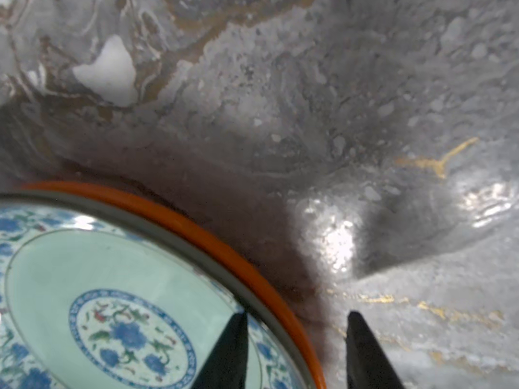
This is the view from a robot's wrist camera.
Operator: How far ahead of the fingertips is the orange plate at pixel (106,194), measured along the gripper's pointing direction in m? Leave out the unit.
Robot: 0.015
Operator: To get the tool pointing straight at the orange plate at pixel (106,194), which way do I go and by how much in m? Leave out the unit. Positive means right and down.
Robot: [-0.052, -0.035]
Operator: Is the gripper going to be short of the blue-patterned plate at pixel (89,320) even after moving 0.01 m in the direction it points?
Robot: Yes
Operator: Tell me the sideways distance I'd have to cover to line up with the blue-patterned plate at pixel (89,320). Use m. Leave out the unit. Use signs: + is right.
Robot: -0.080
